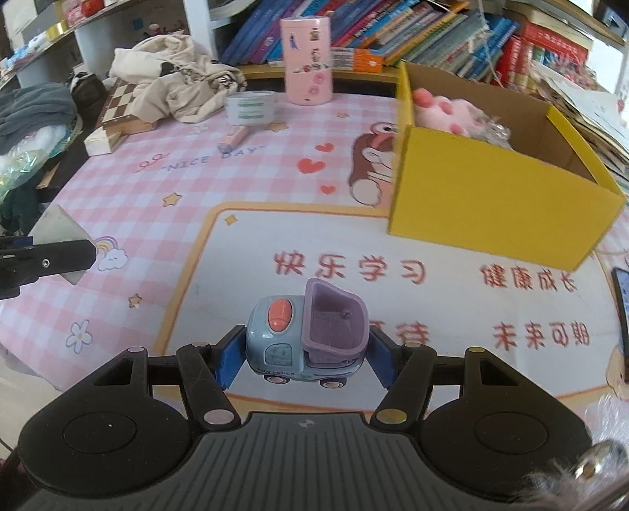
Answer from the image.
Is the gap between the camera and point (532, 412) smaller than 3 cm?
No.
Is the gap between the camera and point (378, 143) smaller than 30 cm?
No.
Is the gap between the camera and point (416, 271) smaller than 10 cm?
No.
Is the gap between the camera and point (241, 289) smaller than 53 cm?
Yes.
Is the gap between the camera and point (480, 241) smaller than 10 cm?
No.
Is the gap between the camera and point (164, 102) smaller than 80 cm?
Yes.
